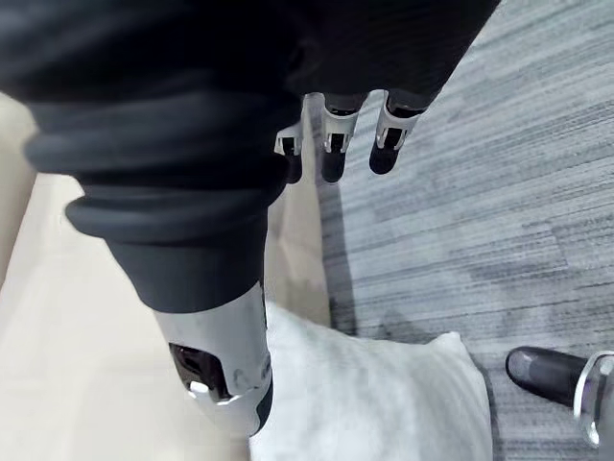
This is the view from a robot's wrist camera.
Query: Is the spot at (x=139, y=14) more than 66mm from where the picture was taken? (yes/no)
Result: No.
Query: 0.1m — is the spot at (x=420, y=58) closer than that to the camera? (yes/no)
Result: Yes.
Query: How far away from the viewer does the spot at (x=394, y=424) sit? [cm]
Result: About 27.1cm.
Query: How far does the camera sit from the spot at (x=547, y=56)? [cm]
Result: About 58.4cm.
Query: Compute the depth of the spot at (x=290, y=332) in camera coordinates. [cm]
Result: About 30.7cm.
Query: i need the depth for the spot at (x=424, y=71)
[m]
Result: About 0.069m.
